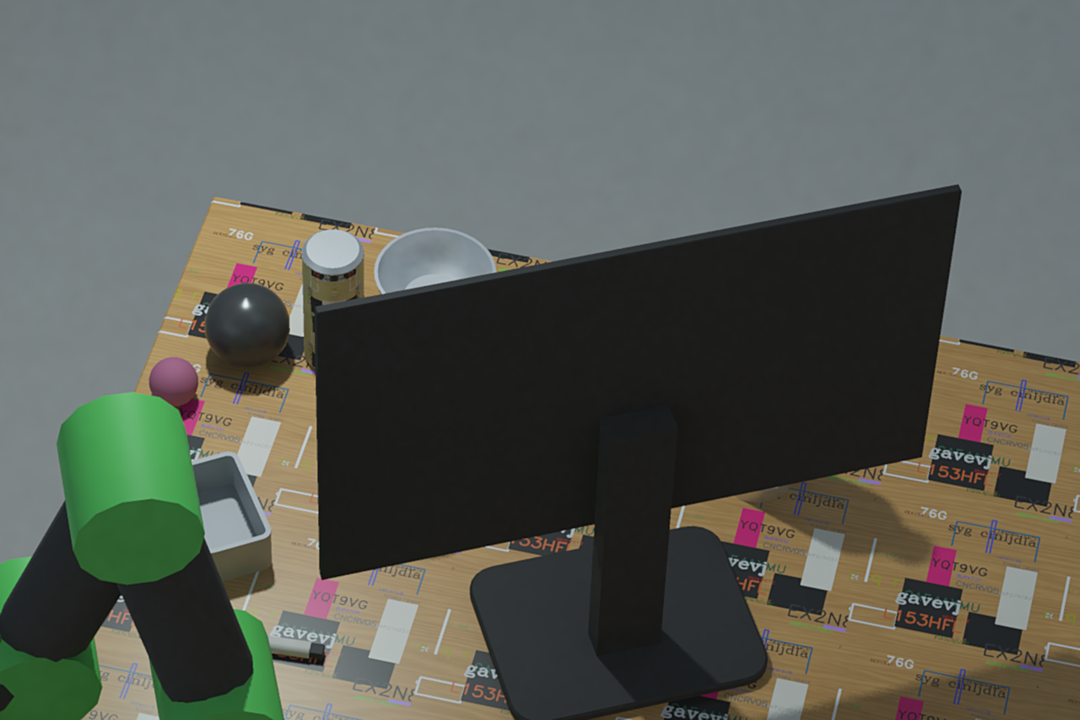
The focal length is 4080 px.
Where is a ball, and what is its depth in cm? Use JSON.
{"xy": [174, 380], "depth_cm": 350.3}
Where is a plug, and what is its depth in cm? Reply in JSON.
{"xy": [296, 647], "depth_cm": 334.8}
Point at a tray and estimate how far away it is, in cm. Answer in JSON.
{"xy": [232, 517], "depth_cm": 344.9}
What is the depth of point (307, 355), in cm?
356.1
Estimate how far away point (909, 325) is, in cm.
319.3
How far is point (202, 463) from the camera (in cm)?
344.0
